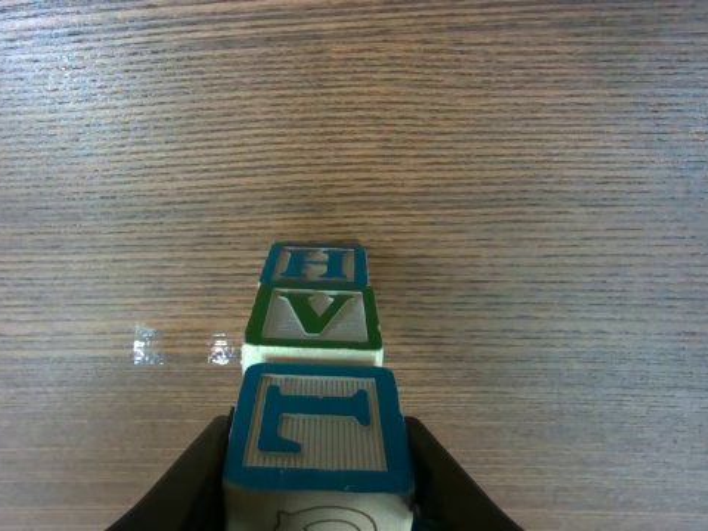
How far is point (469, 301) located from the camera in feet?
0.54

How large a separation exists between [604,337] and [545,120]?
8.1 cm

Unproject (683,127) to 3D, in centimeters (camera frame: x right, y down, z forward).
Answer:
(9.5, -4.0, 14.5)

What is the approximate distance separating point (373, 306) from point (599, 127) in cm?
8.8

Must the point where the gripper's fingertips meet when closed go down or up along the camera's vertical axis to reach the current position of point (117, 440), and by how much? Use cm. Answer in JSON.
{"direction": "down", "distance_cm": 3.6}

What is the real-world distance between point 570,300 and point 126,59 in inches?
6.20

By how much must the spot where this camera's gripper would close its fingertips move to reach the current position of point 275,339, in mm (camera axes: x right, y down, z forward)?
(-9, -19, 5)

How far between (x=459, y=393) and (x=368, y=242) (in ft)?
0.23

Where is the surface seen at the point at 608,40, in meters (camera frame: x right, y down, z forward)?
(0.069, -0.061, 0.134)

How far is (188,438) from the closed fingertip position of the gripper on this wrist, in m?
0.11

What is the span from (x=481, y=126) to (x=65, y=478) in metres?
0.21

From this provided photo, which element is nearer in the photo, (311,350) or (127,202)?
(311,350)

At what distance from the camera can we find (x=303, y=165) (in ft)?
0.47

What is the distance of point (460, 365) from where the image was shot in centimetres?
17.6

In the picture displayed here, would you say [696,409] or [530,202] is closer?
[530,202]

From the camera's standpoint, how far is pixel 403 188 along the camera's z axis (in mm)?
148

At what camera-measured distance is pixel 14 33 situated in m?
0.12

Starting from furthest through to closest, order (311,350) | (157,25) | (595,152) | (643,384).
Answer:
(643,384) → (595,152) → (157,25) → (311,350)

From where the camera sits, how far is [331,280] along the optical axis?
124 millimetres

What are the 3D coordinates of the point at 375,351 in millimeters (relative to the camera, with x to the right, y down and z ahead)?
(4, 18, 99)

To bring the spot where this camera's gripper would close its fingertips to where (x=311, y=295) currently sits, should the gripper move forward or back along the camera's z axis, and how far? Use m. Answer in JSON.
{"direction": "forward", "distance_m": 0.020}

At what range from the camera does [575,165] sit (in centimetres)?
14.8

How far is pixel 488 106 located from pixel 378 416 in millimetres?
97

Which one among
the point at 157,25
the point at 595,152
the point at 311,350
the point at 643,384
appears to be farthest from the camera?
the point at 643,384

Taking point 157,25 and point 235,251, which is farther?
point 235,251

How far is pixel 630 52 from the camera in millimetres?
136

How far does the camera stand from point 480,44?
0.13 m
